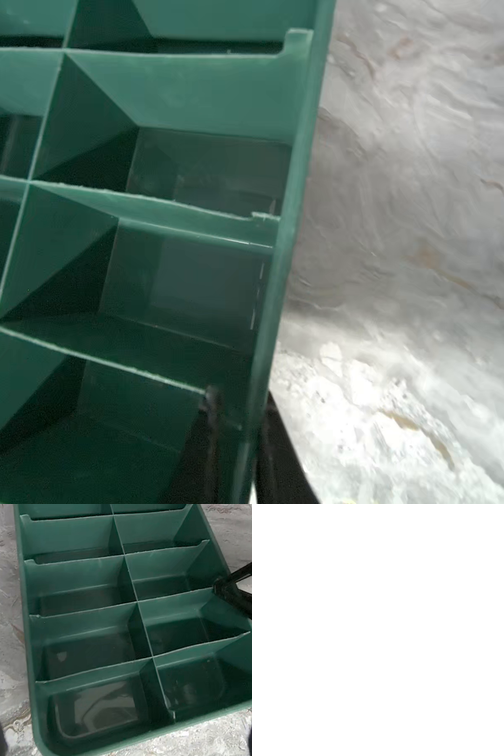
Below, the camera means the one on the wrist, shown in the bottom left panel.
Operator: how much behind the point at (x=157, y=661) is the point at (x=85, y=609)
A) 1.4 inches
B) 2.1 inches
Robot: B
Operator: distance camera the point at (x=14, y=562)
A) 1.6 inches
B) 3.3 inches
C) 13.8 inches
D) 6.7 inches
Robot: C
Operator: I'm trying to figure out if the point at (x=24, y=516) or the point at (x=166, y=532) is closer to the camera. Which?
A) the point at (x=166, y=532)
B) the point at (x=24, y=516)
Robot: B
